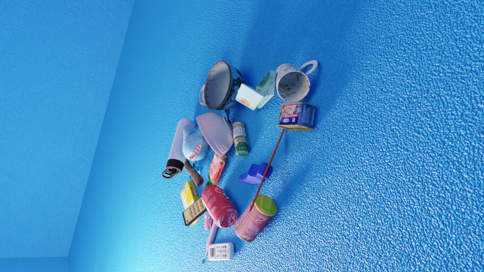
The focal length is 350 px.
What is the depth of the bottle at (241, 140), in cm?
106.5
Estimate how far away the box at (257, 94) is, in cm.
94.5
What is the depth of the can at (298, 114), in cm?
85.8
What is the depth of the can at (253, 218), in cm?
91.8
